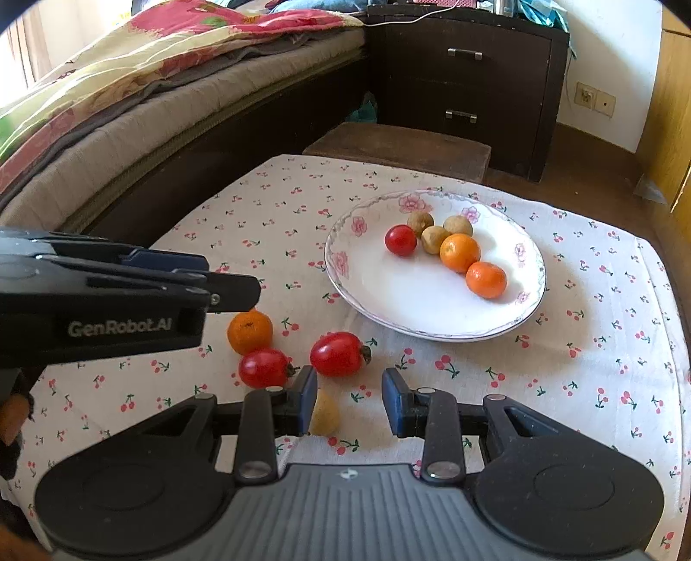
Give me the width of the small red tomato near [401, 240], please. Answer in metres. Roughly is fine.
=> My estimate is 0.03 metres.
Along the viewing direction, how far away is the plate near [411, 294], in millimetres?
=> Looks like 256 millimetres.
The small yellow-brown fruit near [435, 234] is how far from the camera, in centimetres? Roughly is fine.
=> Its depth is about 27 centimetres.
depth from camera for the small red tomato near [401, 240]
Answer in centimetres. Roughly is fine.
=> Estimated at 27 centimetres.
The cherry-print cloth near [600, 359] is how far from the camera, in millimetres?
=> It's roughly 201 millimetres from the lens.
